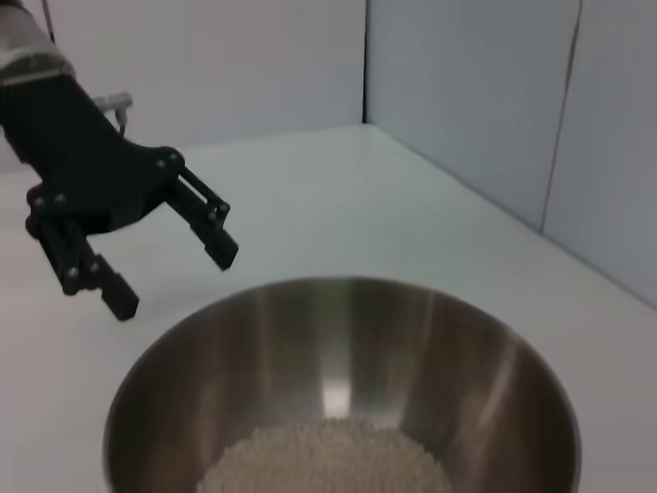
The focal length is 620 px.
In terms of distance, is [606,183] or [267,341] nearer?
[267,341]

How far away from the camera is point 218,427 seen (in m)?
0.366

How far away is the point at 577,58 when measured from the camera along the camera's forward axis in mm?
533

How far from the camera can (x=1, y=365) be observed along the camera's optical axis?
45.5 centimetres

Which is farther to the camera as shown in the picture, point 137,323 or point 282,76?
point 282,76

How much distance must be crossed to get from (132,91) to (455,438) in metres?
0.609

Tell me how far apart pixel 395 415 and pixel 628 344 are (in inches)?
8.35

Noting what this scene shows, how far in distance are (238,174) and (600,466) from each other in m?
0.528

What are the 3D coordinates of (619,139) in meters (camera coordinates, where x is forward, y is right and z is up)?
(0.512, 0.232, 0.089)

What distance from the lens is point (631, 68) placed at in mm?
485

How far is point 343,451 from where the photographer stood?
1.225ft

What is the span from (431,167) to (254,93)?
26.1 centimetres

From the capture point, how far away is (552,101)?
57.3 centimetres

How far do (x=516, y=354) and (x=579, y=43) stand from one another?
0.318m

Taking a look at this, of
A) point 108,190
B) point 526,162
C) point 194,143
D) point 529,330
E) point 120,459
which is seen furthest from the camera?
point 194,143

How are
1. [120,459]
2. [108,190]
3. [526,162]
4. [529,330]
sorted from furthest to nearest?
[526,162], [529,330], [108,190], [120,459]

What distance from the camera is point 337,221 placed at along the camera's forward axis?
65.8cm

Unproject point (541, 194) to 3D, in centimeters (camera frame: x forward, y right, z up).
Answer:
(61.8, 20.4, 5.3)

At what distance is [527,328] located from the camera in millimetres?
498

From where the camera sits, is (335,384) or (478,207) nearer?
(335,384)

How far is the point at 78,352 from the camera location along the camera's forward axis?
46.8cm

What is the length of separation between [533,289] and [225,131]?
1.596 ft

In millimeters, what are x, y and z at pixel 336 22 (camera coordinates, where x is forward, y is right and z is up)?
(837, 1, 302)
